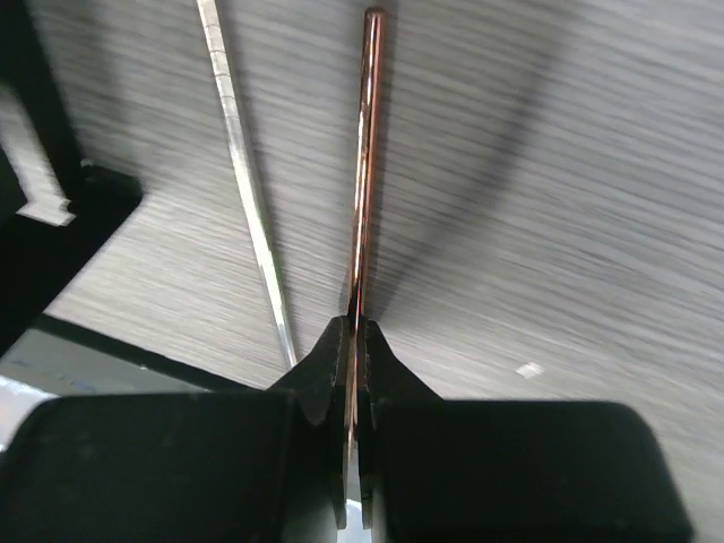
<question>the surface at 401,344 vs the surface at 502,214, which is further away</question>
<answer>The surface at 401,344</answer>
<question>Does the surface at 515,358 appear closer to the camera than the thin brown chopstick near 364,170 in this picture? True or false?</question>
<answer>False</answer>
<question>What depth does the camera see the surface at 474,125 at?</question>
<answer>8.9 cm</answer>
<question>I'd like to know which is nearer the camera: the surface at 106,37 or the surface at 335,301.</question>
<answer>The surface at 106,37</answer>
<question>How far back from the lens is the surface at 197,40?</question>
<answer>9.2 cm</answer>
